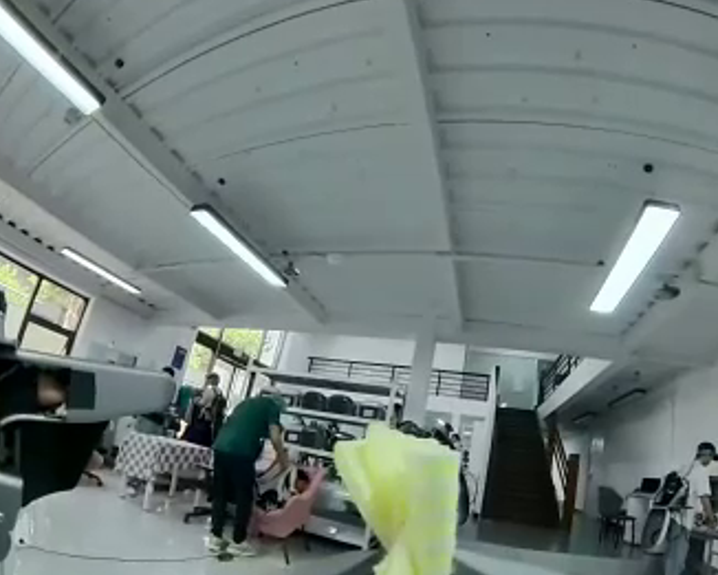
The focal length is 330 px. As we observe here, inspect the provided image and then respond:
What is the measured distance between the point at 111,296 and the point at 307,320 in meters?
3.431

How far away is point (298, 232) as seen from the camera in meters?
3.148

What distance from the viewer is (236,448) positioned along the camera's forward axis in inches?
95.60

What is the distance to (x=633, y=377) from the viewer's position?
11.782ft

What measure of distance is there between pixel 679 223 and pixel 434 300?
7.886 ft

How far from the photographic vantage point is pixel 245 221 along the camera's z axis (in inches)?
123.80

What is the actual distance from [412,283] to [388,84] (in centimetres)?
200.5

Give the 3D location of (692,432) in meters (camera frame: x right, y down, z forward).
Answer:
(3.992, 1.472, 2.509)

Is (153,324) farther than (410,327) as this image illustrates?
Yes

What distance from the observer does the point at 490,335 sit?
3.751 m

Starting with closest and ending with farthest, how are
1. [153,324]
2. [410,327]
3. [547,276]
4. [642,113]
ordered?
[642,113] < [547,276] < [410,327] < [153,324]

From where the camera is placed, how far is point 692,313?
2.267 metres

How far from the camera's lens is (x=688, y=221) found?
1.664 m

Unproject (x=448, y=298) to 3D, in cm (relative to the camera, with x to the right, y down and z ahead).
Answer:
(88.6, 8.9, 329.0)

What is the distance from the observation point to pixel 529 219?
2251 mm

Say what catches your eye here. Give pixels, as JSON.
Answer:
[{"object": "cloth", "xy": [406, 569]}]

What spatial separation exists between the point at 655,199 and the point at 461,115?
1.318 m

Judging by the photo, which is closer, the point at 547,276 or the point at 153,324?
the point at 547,276
